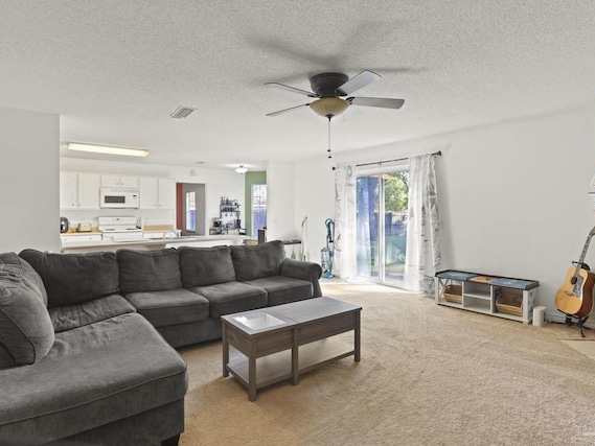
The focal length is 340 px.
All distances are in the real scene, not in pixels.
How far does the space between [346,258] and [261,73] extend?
4.34m

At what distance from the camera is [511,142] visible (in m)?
4.30

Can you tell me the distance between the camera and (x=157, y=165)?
810 cm

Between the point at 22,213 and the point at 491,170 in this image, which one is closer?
the point at 22,213

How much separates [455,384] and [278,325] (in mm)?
1376

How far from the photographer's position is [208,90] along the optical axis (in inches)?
125

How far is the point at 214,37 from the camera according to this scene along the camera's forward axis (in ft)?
7.21

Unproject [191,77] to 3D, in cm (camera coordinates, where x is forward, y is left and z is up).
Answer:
(286, 88, 122)

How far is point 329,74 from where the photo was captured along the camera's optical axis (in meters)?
2.74

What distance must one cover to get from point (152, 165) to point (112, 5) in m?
6.64

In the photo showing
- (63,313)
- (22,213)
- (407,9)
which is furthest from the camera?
(22,213)

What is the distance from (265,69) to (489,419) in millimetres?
2878

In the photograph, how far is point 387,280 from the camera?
605cm

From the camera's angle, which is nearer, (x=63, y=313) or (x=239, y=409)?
(x=239, y=409)

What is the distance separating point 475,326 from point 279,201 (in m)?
4.85

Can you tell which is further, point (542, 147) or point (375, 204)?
point (375, 204)

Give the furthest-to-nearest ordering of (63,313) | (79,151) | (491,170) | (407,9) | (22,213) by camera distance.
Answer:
(79,151)
(491,170)
(22,213)
(63,313)
(407,9)

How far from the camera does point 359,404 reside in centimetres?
229

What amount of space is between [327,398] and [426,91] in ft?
9.11

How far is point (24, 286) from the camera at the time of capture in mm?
2115

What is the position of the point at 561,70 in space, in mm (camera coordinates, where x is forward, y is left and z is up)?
(2758, -2089, 1211)

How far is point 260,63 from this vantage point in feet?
8.50

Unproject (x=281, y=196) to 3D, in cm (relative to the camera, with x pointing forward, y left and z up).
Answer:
(773, 35, 59)
